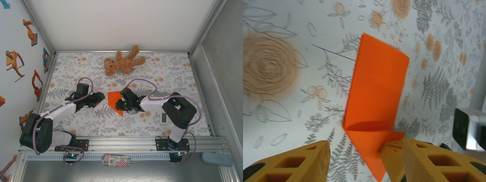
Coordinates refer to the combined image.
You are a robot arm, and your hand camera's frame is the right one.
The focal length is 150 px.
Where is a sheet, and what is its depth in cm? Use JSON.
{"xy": [376, 90], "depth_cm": 18.6}
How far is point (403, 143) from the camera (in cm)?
8.9
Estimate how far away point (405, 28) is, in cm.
20.6
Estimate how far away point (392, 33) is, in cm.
18.9
